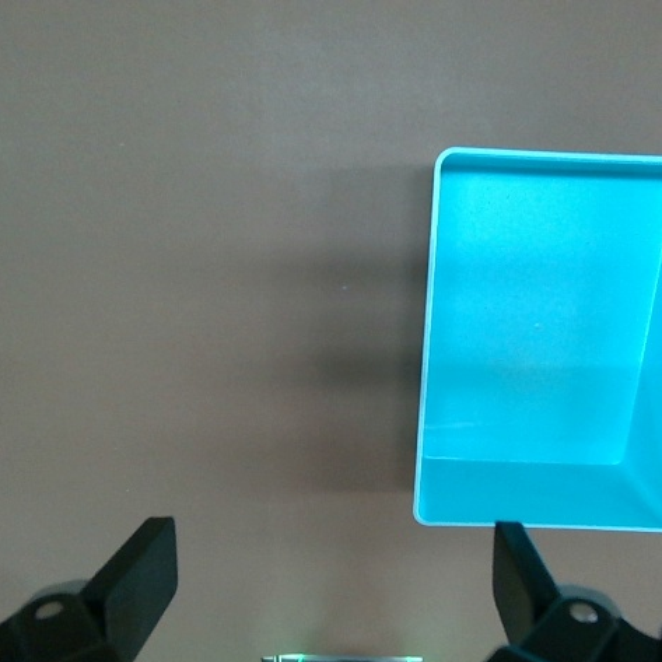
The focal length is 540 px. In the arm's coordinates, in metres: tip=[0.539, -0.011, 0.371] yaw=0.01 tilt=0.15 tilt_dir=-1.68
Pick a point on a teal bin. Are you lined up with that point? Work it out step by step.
Teal bin: pixel (585, 272)
Going straight down, the gripper lands at: (367, 297)
Error right in the picture ≈ 0.208 m
Error up in the picture ≈ 0.022 m
Picture right, in the arm's axes = (cos(yaw), sin(yaw)) = (cos(0.01), sin(0.01)) = (1.000, 0.010)
Picture up, in the arm's axes = (-sin(yaw), cos(yaw)) = (-0.010, 1.000)
Move = error right × picture right + error up × picture up = 0.208 × (1.000, 0.010) + 0.022 × (-0.010, 1.000) = (0.208, 0.024) m
New position = tip + move = (0.539, -0.011) + (0.208, 0.024) = (0.747, 0.013) m
Length of the move = √(0.208² + 0.024²) = 0.209 m
Lined up (within 0.02 m)? 0.209 ≥ 0.02, so no
